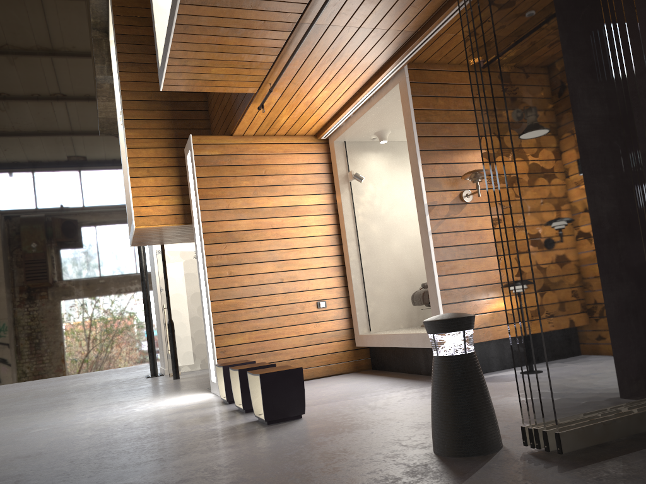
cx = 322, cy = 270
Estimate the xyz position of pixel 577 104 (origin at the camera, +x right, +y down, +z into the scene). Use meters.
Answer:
(1.25, -0.82, 2.75)

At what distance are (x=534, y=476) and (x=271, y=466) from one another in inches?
53.6

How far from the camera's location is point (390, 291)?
710 centimetres

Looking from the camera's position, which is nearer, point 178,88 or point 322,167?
point 178,88

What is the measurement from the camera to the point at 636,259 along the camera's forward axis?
9.08ft

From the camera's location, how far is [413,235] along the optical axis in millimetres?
7317

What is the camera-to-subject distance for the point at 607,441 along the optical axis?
2561 mm

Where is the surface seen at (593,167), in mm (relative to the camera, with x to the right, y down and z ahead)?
(1330, -504, 2743)

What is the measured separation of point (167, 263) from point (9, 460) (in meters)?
6.43

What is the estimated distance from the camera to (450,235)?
208 inches

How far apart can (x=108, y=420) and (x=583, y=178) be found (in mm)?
4869

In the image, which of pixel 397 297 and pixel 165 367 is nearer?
pixel 397 297

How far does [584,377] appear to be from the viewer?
8.42ft

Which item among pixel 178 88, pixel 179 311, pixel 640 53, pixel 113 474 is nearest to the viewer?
pixel 640 53

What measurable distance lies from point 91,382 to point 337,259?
688cm

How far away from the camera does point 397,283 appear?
23.5ft

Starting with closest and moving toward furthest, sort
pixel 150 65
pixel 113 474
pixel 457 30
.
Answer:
pixel 113 474, pixel 457 30, pixel 150 65

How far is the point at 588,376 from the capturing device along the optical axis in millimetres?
2574

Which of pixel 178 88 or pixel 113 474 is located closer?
pixel 113 474

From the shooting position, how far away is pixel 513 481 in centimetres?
227

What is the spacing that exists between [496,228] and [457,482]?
1212 millimetres

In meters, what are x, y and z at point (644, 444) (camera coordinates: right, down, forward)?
(1.46, 0.80, 2.54)

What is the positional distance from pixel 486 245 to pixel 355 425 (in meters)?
2.49
